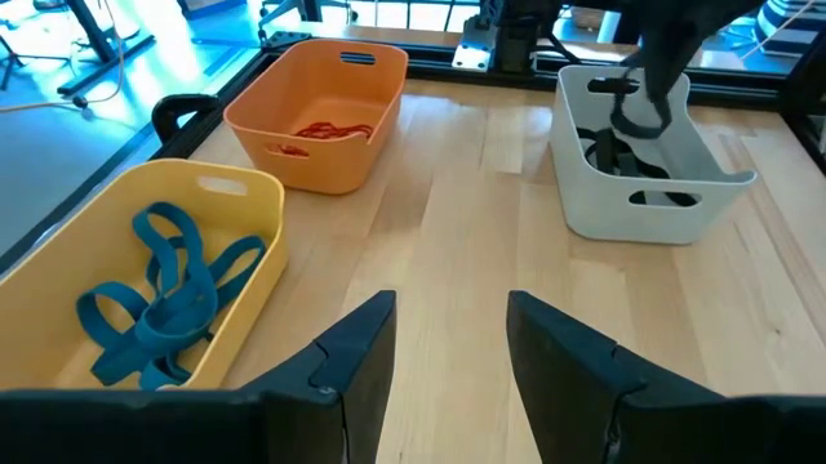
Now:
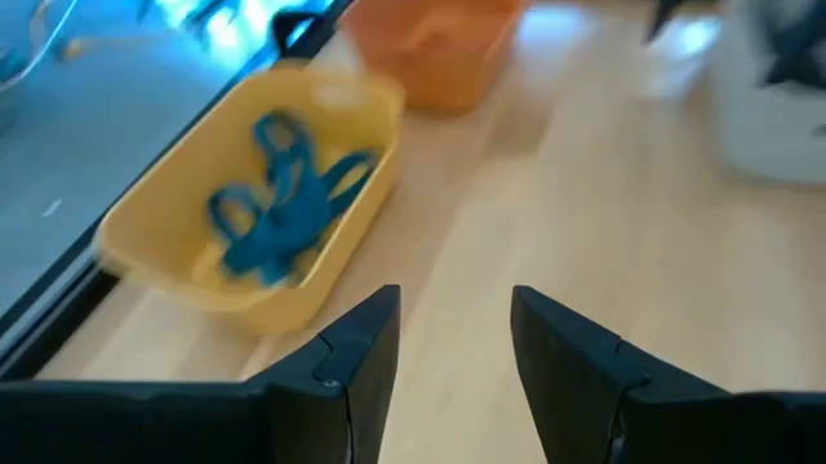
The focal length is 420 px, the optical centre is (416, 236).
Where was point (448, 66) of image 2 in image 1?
[330, 154]
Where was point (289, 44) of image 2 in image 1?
[176, 131]
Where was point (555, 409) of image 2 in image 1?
on the gripper
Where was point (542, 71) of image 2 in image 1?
[420, 152]
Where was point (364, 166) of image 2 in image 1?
[254, 252]
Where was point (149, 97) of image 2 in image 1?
[12, 174]
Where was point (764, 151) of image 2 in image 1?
[596, 216]
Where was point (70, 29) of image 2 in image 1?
out of view
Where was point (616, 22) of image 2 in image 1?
[479, 108]
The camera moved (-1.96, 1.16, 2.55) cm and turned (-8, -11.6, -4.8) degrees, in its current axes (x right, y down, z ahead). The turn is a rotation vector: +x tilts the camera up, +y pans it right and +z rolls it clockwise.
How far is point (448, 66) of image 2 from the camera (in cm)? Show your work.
In image 1: (330, 154)
Lens distortion: small
Without the rotation = (330, 154) rotated by (8, 11.6, 4.8) degrees = (424, 90)
Disparity in x = 424 - 448 = -24 px
Pixels from centre = 424 - 416 = 8 px
Depth = (focal length × move right - pixels from centre × move ahead) / disparity = (420 × (-1.96) - 8 × 2.55) / (-24) = (-823.2 - 20.4) / (-24) = -843.6 / (-24) = 35.1 cm
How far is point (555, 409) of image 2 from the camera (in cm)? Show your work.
In image 1: it moves with the camera, so can't triangulate
Depth ≈ 7.9 cm
